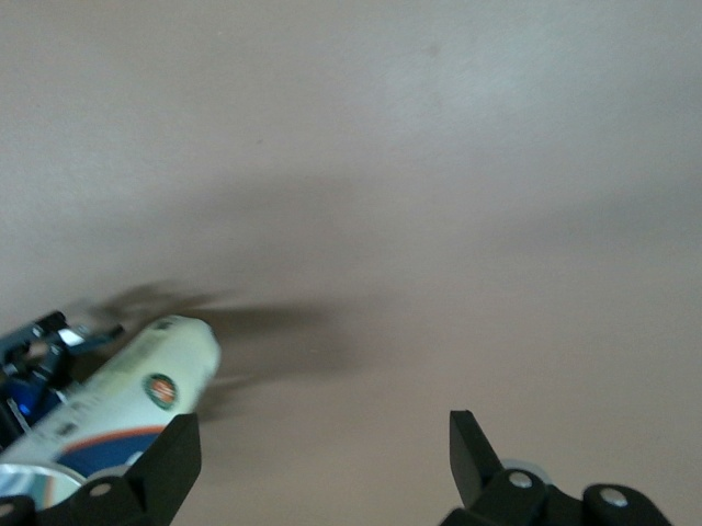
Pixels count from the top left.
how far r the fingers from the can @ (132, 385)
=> about 18.5 cm
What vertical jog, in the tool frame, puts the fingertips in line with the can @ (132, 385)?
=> down by 3.5 cm
